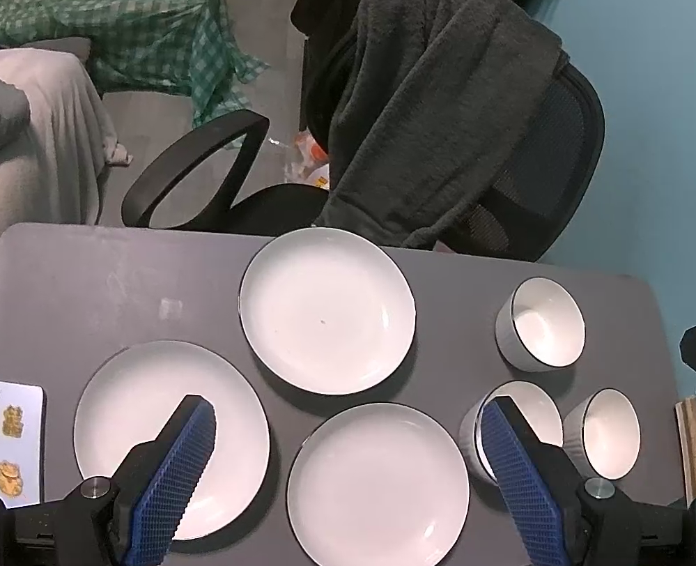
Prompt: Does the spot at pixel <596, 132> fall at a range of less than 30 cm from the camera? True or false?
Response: False

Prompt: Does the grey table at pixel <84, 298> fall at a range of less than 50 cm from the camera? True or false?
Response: True

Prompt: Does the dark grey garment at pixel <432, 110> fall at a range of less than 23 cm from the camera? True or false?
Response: False

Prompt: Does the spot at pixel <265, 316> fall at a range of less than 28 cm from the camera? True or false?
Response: False

